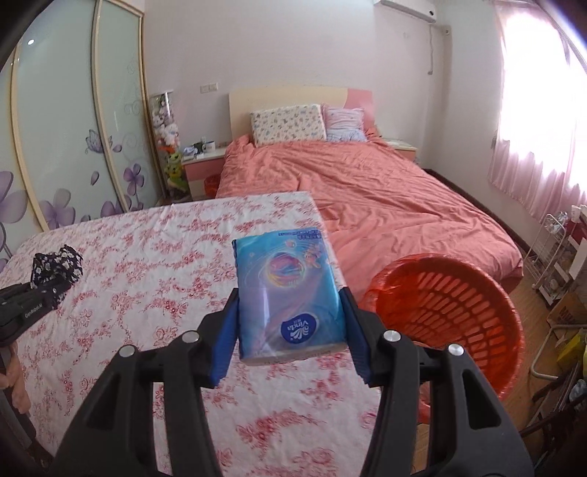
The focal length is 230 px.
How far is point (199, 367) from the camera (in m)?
0.069
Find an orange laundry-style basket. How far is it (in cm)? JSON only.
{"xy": [439, 300], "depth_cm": 36.6}
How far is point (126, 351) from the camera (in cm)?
6.2
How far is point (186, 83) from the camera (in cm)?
168.6
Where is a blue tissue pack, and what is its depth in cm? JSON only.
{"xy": [290, 308], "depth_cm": 10.5}
